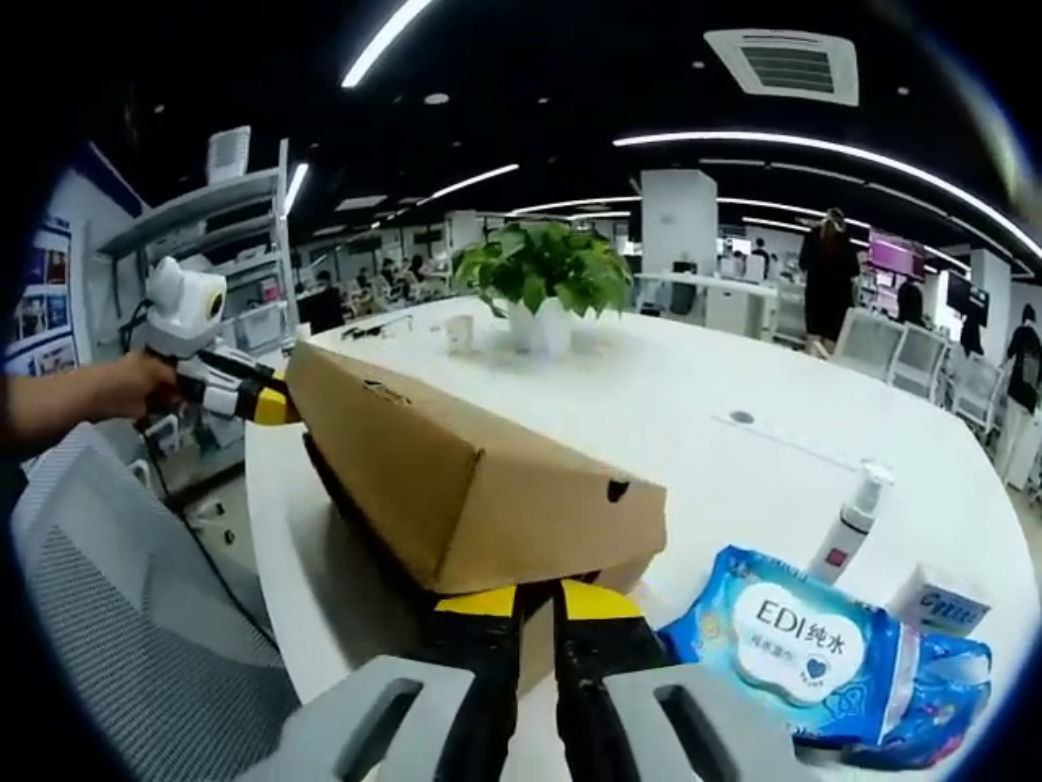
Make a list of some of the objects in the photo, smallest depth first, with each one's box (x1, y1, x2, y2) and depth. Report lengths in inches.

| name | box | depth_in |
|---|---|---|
| green potted plant | [454, 222, 632, 354] | 24.3 |
| white cup | [444, 314, 474, 354] | 30.2 |
| gray mesh chair | [775, 280, 806, 349] | 89.7 |

